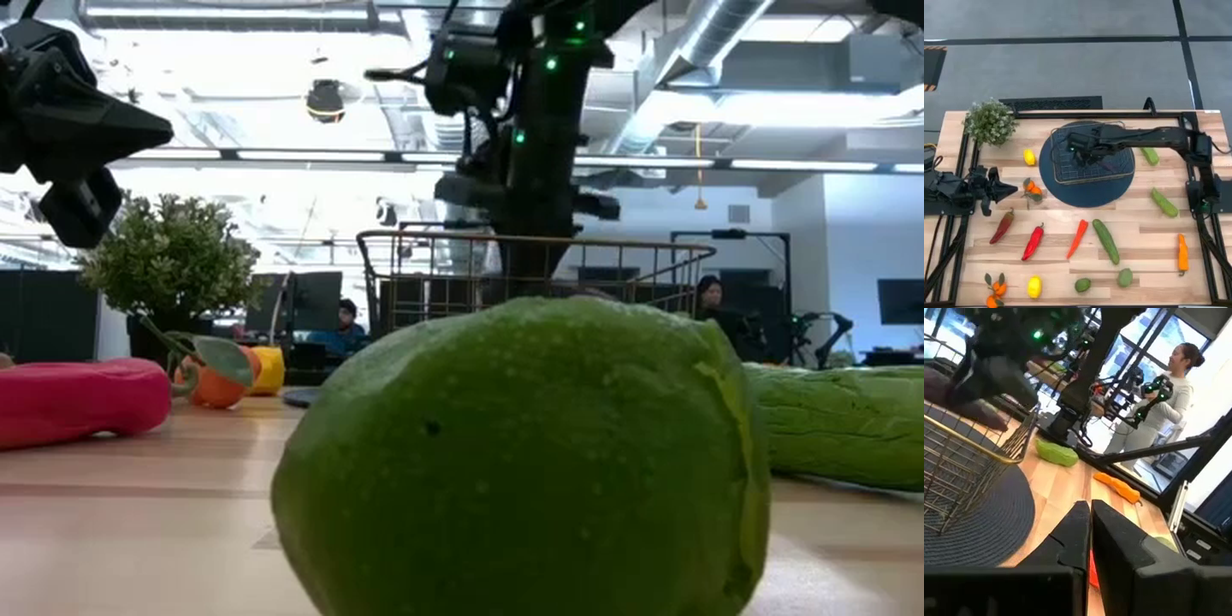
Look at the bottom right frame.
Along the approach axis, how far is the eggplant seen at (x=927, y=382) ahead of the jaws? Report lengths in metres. 0.241
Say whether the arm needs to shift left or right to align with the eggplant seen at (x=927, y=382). left
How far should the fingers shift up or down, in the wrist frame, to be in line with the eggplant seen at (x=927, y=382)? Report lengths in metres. up 0.035
